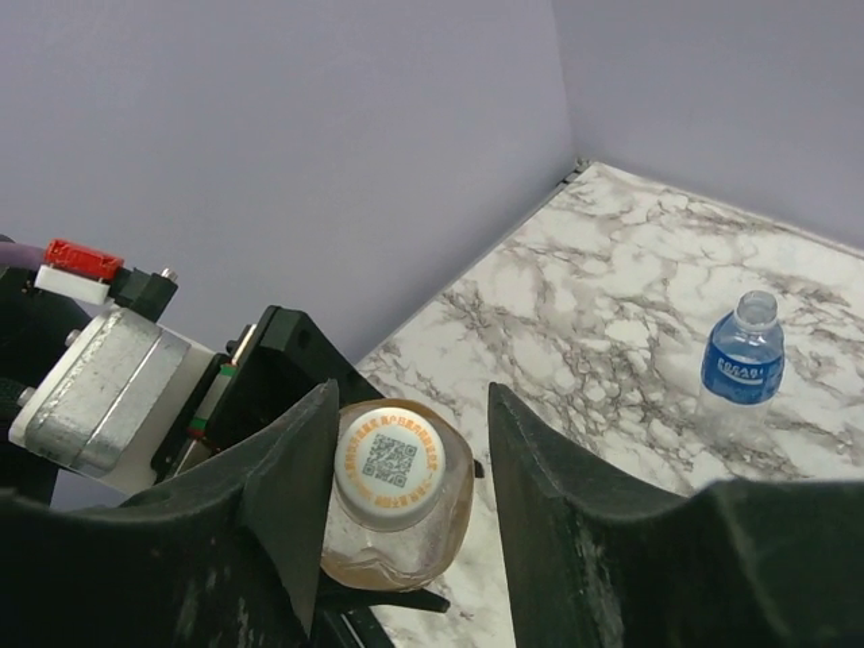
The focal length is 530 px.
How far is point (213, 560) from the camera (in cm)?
6.6
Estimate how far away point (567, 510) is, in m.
0.063
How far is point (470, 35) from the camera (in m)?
0.686
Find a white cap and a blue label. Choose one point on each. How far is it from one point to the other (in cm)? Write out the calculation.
White cap: pixel (392, 459), depth ~ 13.7 cm
Blue label: pixel (745, 384), depth ~ 45.4 cm
Gap across the image ~ 28.0 cm
Depth gap = 45.4 - 13.7 = 31.7 cm
Total distance = sqrt(gap across the image**2 + depth gap**2) = sqrt(28.0**2 + 31.7**2) = 42.3 cm
